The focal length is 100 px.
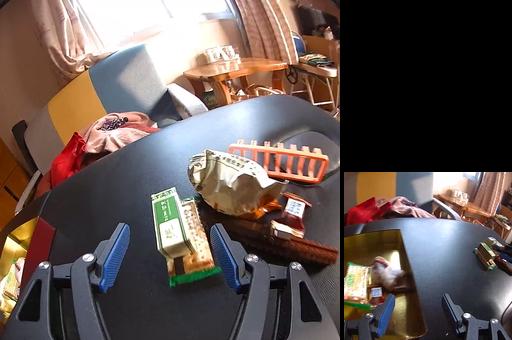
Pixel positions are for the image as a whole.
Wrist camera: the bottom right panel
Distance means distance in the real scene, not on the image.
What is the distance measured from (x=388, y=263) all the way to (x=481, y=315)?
0.829ft

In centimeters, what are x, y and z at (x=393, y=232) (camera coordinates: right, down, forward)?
(-9.9, -7.3, 28.1)

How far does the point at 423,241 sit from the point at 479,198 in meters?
1.514

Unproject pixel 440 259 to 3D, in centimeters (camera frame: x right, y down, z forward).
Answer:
(3.9, 1.1, 30.4)

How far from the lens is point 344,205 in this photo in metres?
0.635

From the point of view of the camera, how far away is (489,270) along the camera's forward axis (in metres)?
0.314

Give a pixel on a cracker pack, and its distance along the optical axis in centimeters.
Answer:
[358,284], 15.1 centimeters

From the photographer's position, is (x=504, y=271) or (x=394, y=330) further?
(x=504, y=271)

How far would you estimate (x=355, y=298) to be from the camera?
13.0 centimetres

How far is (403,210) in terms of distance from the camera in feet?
1.911

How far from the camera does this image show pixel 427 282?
23.7cm

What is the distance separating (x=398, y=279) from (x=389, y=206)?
55.0 cm

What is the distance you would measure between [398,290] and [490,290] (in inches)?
10.34

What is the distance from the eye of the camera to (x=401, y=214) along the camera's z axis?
57.4 centimetres

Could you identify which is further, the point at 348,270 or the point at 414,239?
the point at 414,239

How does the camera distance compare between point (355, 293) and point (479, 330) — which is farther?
point (355, 293)

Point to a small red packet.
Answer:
(376, 293)

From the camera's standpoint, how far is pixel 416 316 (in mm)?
170

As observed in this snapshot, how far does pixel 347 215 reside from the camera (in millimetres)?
534
